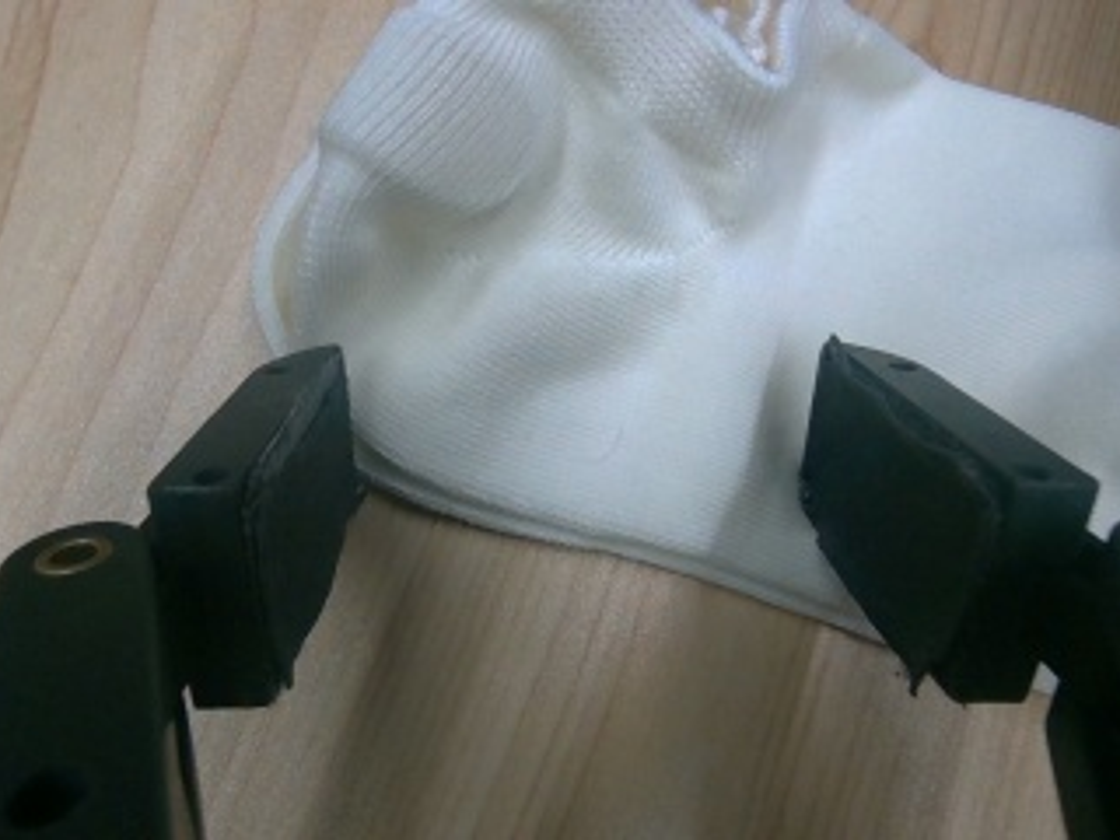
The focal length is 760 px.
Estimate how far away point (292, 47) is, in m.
0.124
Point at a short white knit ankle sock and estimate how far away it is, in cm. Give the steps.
Pixel: (596, 211)
Opposite edges: (763, 57), (763, 596)
Size in pixels = 596 − 57 = 539 px
Real size ≈ 7.3 cm
Distance = focal length × real size / size in pixels = 760 × 7.3 / 539 = 10.3 cm
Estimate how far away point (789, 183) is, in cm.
10.5
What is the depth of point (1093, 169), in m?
0.118
